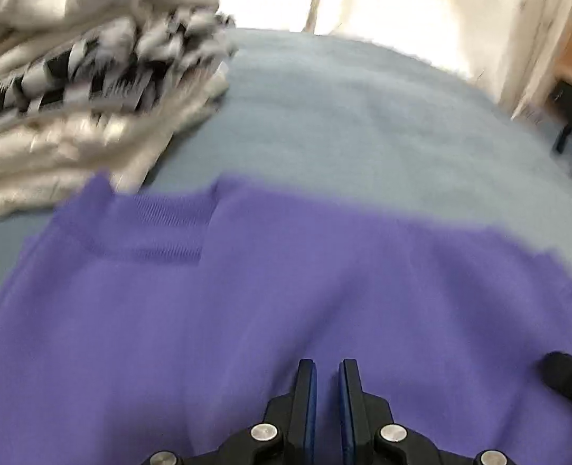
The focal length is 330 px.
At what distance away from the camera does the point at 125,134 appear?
22.8 cm

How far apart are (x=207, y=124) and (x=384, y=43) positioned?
95.7 centimetres

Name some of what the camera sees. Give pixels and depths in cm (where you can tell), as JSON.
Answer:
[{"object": "blue-grey bed", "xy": [366, 115], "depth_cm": 39.3}, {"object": "purple sweatshirt", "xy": [271, 310]}]

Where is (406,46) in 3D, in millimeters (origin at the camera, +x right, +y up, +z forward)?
(392, 676, 960)

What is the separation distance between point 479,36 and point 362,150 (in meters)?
0.988

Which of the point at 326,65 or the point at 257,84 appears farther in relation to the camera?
the point at 326,65

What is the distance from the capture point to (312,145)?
29.9 centimetres

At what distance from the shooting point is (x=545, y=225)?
0.295m

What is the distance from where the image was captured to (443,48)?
93.5 centimetres

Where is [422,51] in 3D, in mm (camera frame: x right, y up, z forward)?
(453, 669, 959)

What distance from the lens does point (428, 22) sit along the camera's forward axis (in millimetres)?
886

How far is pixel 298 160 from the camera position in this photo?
27.2cm

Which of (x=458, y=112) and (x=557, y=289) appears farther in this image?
(x=458, y=112)

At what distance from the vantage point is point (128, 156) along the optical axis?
0.237 m

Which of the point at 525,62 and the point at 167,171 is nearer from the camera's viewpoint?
the point at 167,171

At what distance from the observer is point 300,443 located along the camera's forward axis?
0.064 metres

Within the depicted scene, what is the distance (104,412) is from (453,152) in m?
0.428

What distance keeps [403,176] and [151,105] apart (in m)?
0.236
